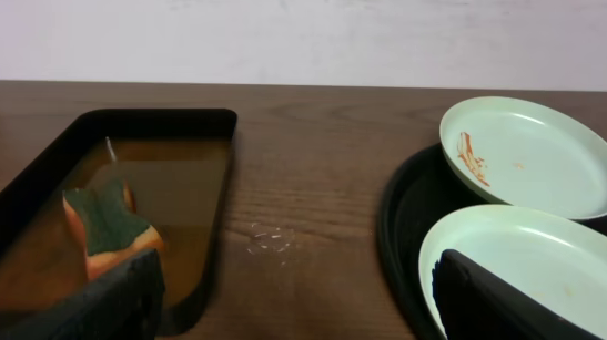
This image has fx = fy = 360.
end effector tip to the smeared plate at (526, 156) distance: 398 millimetres.
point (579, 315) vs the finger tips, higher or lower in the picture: Lower.
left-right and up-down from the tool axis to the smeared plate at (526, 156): 254 millimetres to the right, 119 millimetres down.
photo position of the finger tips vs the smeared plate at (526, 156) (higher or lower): Lower.
